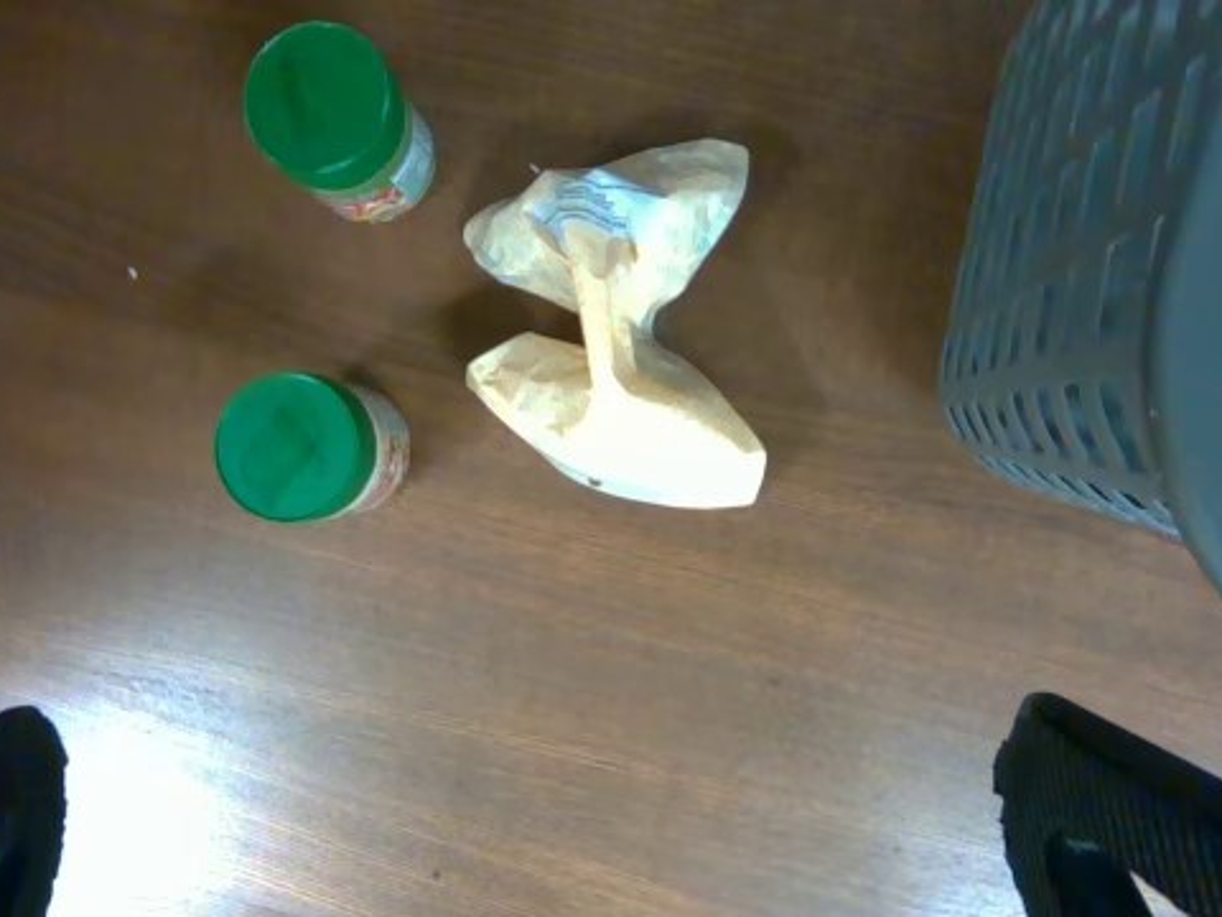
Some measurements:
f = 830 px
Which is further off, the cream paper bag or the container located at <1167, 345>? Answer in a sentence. Given the cream paper bag and the container located at <1167, 345>, the farther one from the lens is the cream paper bag.
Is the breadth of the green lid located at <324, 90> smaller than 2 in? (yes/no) no
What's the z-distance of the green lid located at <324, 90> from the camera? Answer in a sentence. The photo places the green lid located at <324, 90> at a depth of 13.9 in.
